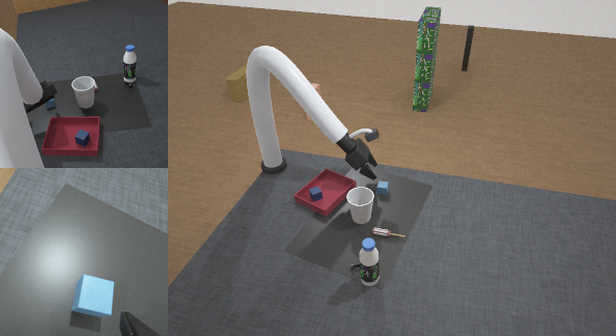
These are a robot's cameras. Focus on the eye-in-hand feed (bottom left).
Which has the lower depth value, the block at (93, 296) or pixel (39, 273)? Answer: the block at (93, 296)
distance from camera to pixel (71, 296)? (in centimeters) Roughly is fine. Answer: 18 centimeters
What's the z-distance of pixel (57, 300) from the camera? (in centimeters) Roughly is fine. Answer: 17 centimeters
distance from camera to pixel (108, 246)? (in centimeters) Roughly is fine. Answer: 22 centimeters
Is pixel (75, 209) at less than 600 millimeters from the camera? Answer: yep
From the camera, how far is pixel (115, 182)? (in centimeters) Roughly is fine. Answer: 28 centimeters
